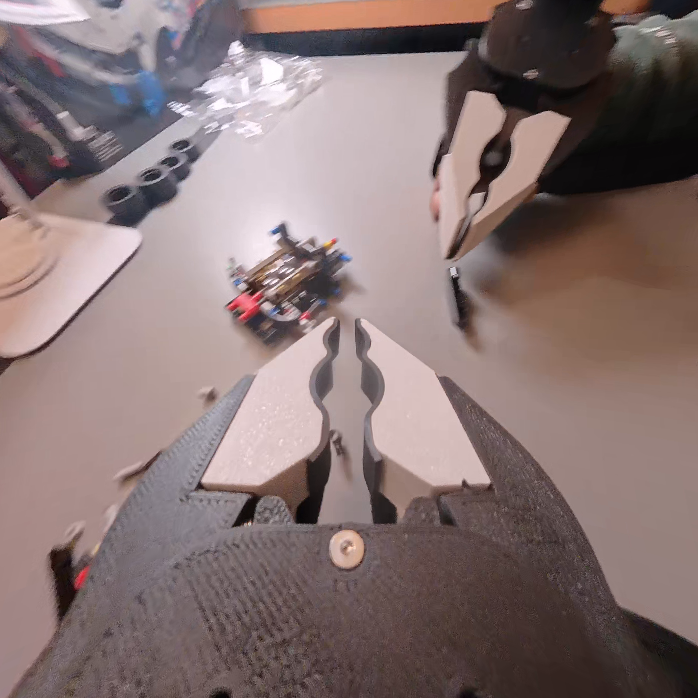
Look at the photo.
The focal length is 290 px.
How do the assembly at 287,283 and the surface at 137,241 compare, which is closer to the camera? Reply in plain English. Between the assembly at 287,283 and the surface at 137,241, the one closer to the camera is the assembly at 287,283.
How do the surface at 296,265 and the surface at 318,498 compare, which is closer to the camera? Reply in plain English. Between the surface at 296,265 and the surface at 318,498, the one closer to the camera is the surface at 318,498.
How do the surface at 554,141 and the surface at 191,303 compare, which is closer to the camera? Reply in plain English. Between the surface at 554,141 and the surface at 191,303, the one closer to the camera is the surface at 554,141.
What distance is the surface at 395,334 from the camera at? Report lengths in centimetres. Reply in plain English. The camera is separated from the surface at 395,334 by 23.4 centimetres.
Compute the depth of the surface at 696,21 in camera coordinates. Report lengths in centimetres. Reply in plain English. Seen from the camera, the surface at 696,21 lies at a depth of 23.5 centimetres.
